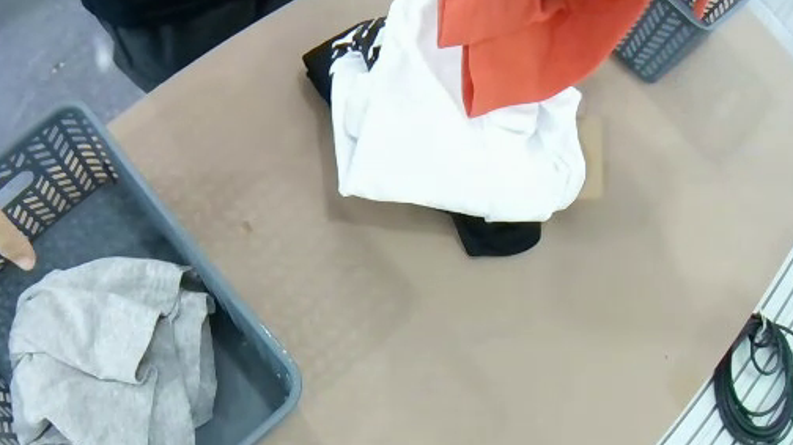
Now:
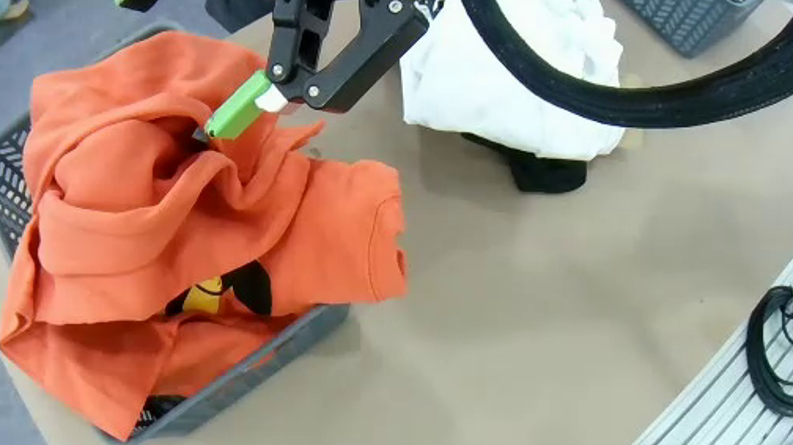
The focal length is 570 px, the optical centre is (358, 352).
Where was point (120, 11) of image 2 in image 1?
[58, 32]
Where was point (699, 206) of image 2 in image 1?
[663, 252]
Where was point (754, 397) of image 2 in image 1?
[723, 431]
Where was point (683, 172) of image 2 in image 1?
[646, 215]
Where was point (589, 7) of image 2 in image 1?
hidden
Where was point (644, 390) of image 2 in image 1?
out of view
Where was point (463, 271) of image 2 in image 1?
[411, 350]
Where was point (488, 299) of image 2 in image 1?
[439, 379]
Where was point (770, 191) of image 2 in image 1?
[739, 225]
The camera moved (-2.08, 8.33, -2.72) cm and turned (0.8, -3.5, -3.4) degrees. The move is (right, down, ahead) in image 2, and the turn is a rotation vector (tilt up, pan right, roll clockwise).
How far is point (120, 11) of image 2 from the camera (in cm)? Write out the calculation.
In image 1: (58, 32)
Lens distortion: too large to triangulate
Depth ~ 158.3 cm
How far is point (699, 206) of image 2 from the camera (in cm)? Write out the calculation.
In image 1: (663, 252)
Lens distortion: too large to triangulate
Depth ~ 53.5 cm
